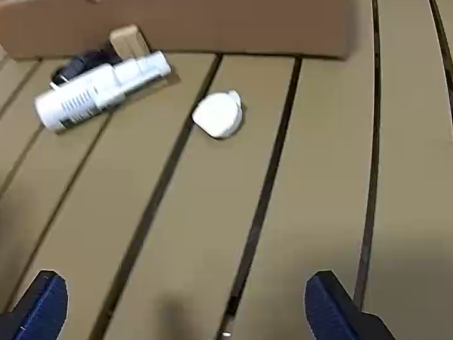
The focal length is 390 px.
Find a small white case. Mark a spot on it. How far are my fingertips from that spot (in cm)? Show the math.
Where the fingertips would meet: at (189, 278), depth ≈ 12.9 cm
Small white case: at (219, 115), depth ≈ 23.1 cm
Forward = object depth − fingertip depth = 23.1 − 12.9 = 10.2 cm
Right of the fingertips ≈ 1.9 cm
Down from the fingertips ≈ -7.1 cm
Distance = √(forward² + right² + down²) = √(10.2² + 1.9² + (-7.1)²) = 12.6 cm
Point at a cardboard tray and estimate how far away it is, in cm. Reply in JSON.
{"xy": [193, 25], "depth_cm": 26.3}
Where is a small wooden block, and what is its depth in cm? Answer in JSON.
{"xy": [128, 38], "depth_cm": 27.3}
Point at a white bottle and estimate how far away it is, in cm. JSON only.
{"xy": [93, 95], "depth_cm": 25.7}
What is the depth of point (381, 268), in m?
0.17
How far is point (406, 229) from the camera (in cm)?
17.6
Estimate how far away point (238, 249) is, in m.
0.19
